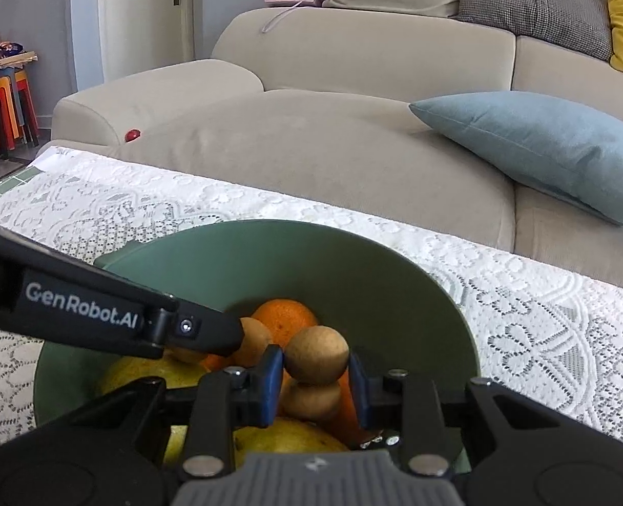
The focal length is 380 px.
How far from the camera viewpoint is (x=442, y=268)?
1.113 feet

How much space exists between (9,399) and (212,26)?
1606mm

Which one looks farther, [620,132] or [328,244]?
[620,132]

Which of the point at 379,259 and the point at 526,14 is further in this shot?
the point at 526,14

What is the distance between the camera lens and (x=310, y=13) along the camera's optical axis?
1.066 meters

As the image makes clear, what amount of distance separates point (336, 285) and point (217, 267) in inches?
2.95

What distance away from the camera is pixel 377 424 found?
95mm

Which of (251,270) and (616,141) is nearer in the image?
(251,270)

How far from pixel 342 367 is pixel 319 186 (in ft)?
1.229

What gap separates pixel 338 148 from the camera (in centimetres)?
57.8

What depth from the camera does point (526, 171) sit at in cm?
50.0

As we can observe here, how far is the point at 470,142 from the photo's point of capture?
561mm

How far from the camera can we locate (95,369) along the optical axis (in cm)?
16.9

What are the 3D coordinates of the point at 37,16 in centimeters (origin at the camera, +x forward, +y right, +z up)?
(168.7, -183.0, 159.5)

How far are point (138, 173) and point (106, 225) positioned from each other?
15.3cm

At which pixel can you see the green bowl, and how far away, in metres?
[374, 268], 0.218 metres

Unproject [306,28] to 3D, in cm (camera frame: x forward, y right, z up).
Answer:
(106.1, -1.9, 70.4)

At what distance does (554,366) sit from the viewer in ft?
0.778
